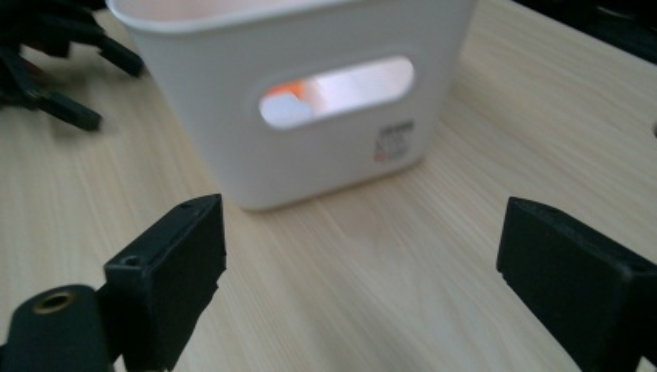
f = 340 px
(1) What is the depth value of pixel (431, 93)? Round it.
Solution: 20 centimetres
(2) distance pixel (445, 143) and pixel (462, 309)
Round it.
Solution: 14 centimetres
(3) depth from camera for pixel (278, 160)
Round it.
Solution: 20 centimetres
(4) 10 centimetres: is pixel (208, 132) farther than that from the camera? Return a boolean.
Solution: true
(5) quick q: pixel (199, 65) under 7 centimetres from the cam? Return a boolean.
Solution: false
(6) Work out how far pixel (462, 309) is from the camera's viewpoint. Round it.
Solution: 21 centimetres
